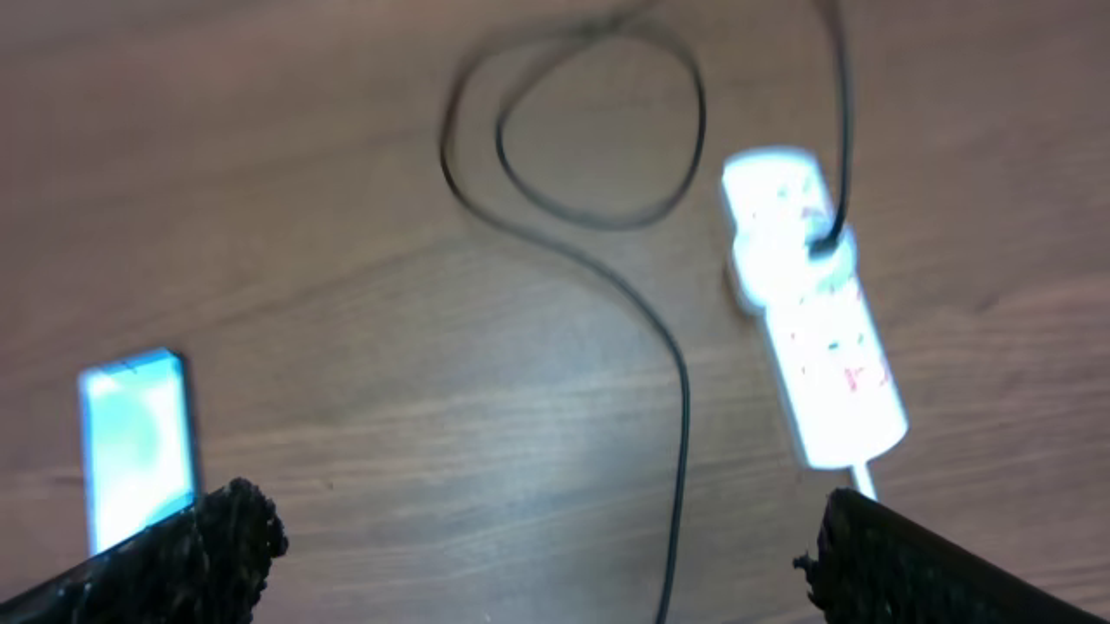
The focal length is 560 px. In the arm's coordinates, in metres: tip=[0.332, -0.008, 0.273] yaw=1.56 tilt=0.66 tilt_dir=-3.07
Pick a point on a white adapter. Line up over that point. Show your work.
White adapter: pixel (800, 288)
Going straight down, the gripper lands at: (579, 459)
Offset right in the image ≈ 0.137 m
Offset up in the image ≈ 0.102 m
Image right, in the arm's axes = (cos(yaw), sin(yaw)) = (cos(1.56), sin(1.56)) = (0.011, 1.000)
Image up, in the arm's axes = (-sin(yaw), cos(yaw)) = (-1.000, 0.011)
Move = offset right × image right + offset up × image up = 0.137 × (0.011, 1.000) + 0.102 × (-1.000, 0.011) = (-0.100, 0.138) m
Target = tip + move = (0.332, -0.008) + (-0.100, 0.138) = (0.232, 0.130) m
Distance to move = √((-0.100)² + 0.138²) = 0.170 m
Already lined up (within 0.02 m)? 0.170 ≥ 0.02, so no
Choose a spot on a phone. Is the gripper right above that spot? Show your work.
Phone: pixel (136, 423)
Going straight down, the gripper lands at: (579, 459)
Offset right in the image ≈ -0.313 m
Offset up in the image ≈ 0.022 m
Image right, in the arm's axes = (cos(yaw), sin(yaw)) = (cos(1.56), sin(1.56)) = (0.011, 1.000)
Image up, in the arm's axes = (-sin(yaw), cos(yaw)) = (-1.000, 0.011)
Move = offset right × image right + offset up × image up = -0.313 × (0.011, 1.000) + 0.022 × (-1.000, 0.011) = (-0.025, -0.313) m
Target = tip + move = (0.332, -0.008) + (-0.025, -0.313) = (0.307, -0.321) m
Distance to move = √((-0.025)² + (-0.313)²) = 0.314 m
Lined up (within 0.02 m)? 0.314 ≥ 0.02, so no
